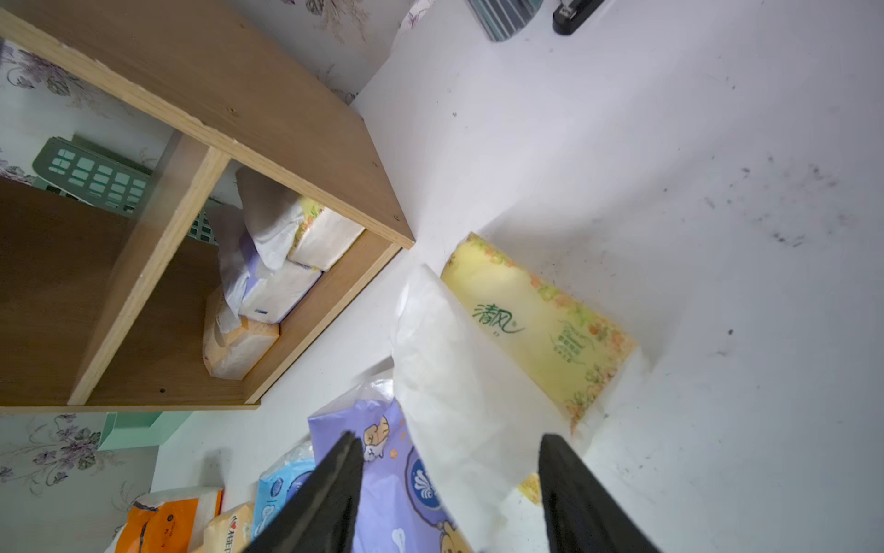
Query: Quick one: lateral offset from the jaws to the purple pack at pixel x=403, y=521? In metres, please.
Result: 0.023 m to the left.
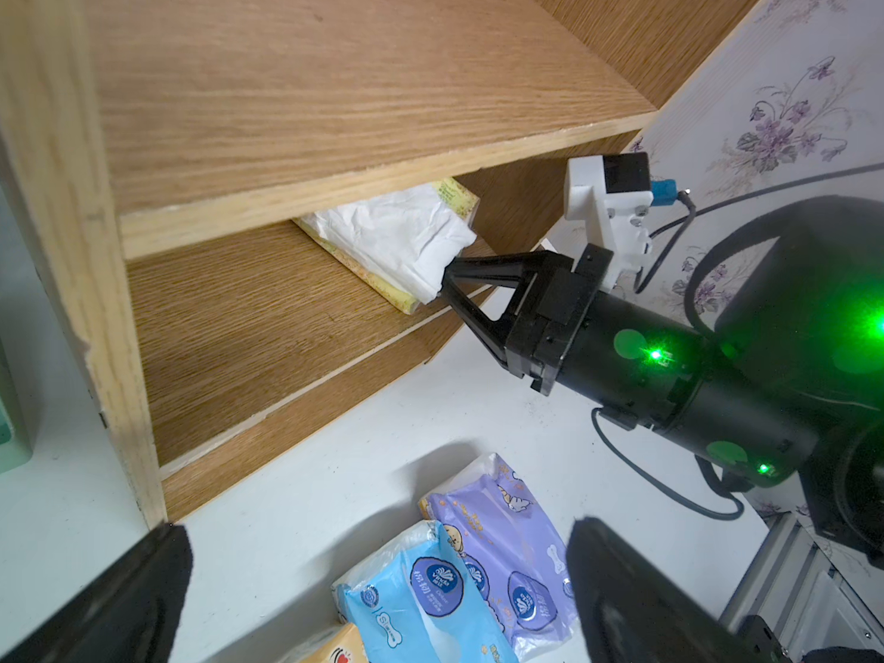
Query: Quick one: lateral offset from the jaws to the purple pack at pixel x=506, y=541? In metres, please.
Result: 0.109 m to the right.
